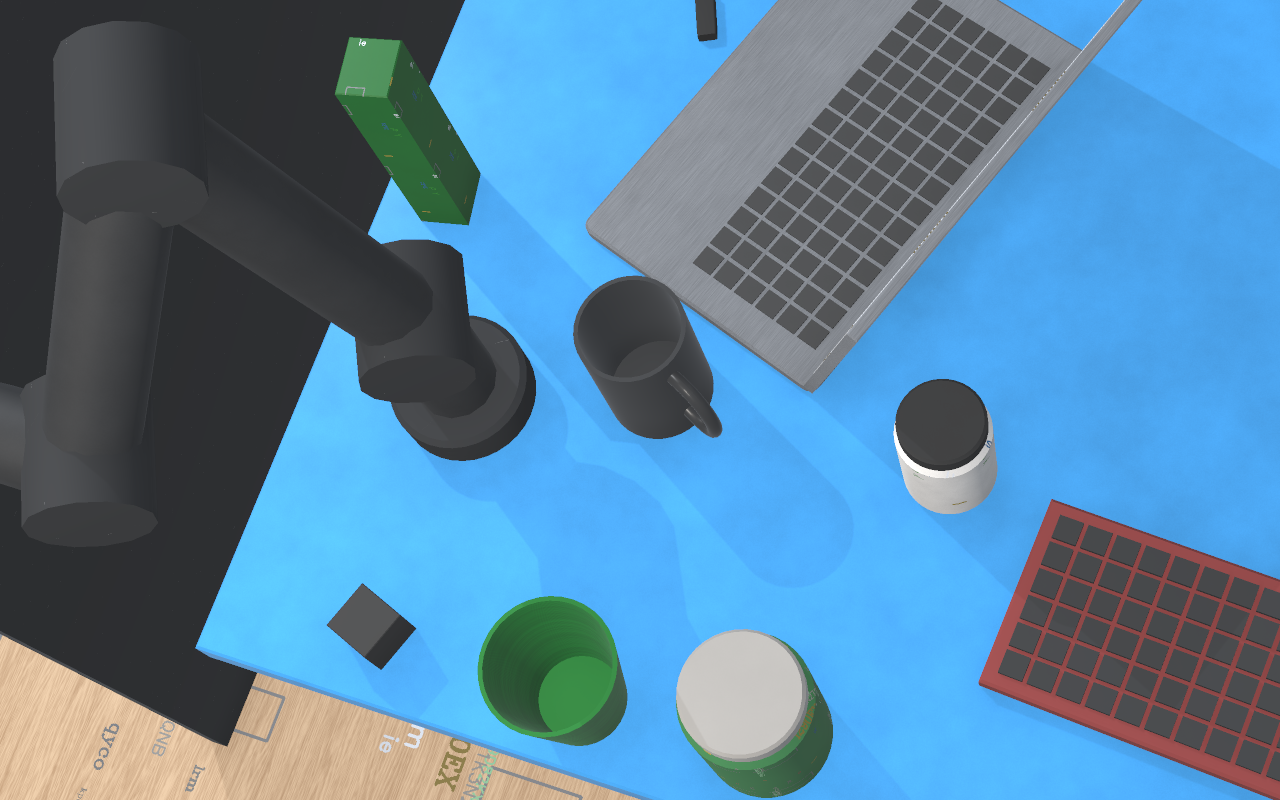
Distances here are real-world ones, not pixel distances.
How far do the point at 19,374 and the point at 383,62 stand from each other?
54.9cm

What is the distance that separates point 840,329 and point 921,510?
0.453ft

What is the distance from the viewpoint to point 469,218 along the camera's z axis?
1493mm

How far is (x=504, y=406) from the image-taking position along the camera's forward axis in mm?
1399

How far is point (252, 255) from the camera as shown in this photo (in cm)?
114.6

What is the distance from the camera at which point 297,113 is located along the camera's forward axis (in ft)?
6.666

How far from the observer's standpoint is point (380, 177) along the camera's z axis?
224.2cm

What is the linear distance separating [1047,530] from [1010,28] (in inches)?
14.69

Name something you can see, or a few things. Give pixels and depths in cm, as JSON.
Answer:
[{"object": "mug", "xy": [636, 345], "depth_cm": 142.5}, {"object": "jar", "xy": [754, 713], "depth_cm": 120.1}]

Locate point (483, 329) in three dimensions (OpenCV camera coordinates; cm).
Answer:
(-10.9, -4.9, 142.3)

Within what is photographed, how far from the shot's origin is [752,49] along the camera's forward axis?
4.875ft

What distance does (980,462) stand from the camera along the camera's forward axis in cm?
127.1

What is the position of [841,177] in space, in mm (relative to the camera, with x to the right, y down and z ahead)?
(142, -156, 1435)

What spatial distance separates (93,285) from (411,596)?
39.6cm

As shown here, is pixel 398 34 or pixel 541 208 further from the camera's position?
pixel 398 34

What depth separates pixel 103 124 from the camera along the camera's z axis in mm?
1019

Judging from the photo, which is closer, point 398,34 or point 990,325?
point 990,325

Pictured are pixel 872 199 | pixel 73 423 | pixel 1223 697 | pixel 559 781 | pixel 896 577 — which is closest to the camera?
pixel 73 423
